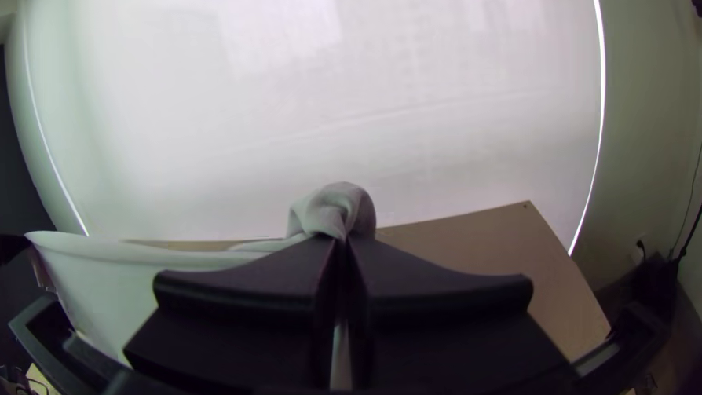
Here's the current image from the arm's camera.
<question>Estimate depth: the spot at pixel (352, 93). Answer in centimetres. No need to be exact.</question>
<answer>The camera is 45 cm from the spot at pixel (352, 93).</answer>
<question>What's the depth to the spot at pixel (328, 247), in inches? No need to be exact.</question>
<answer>The camera is 3 in from the spot at pixel (328, 247).</answer>
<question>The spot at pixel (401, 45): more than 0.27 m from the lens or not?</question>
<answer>Yes</answer>
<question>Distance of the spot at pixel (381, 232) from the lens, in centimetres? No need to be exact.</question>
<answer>Approximately 54 cm.</answer>
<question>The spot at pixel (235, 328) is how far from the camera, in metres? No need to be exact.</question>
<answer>Roughly 0.04 m from the viewpoint.</answer>
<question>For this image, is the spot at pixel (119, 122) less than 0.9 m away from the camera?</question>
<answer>Yes</answer>
